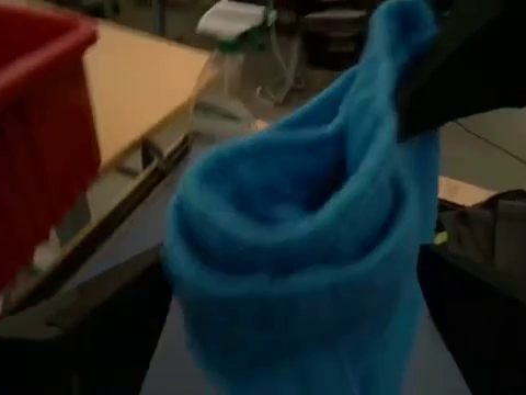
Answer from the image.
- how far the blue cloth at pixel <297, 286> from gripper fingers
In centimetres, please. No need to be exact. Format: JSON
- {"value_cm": 2}
